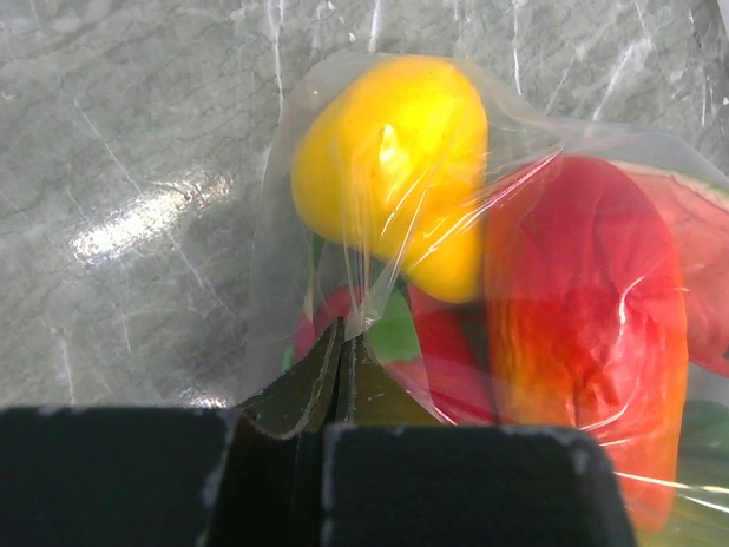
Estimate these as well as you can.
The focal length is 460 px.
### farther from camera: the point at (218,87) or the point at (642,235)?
the point at (218,87)

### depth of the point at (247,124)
203 millimeters

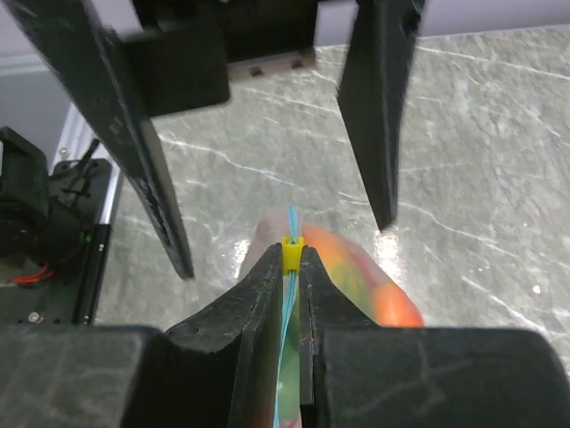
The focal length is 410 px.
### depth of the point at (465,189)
413 millimeters

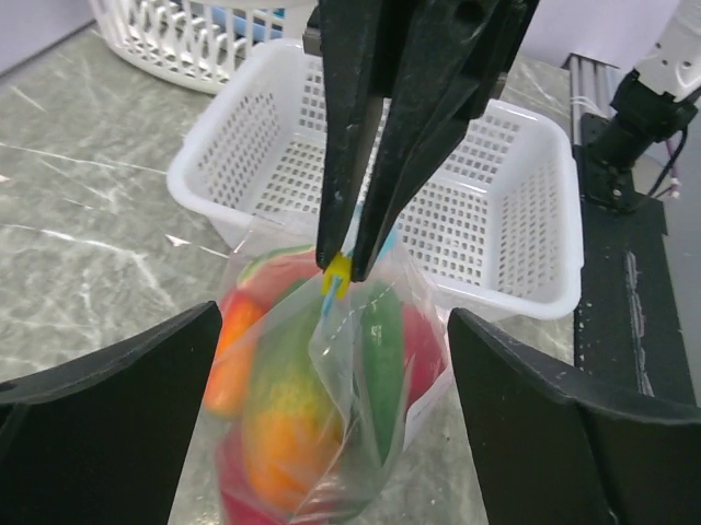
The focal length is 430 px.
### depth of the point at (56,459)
69 millimeters

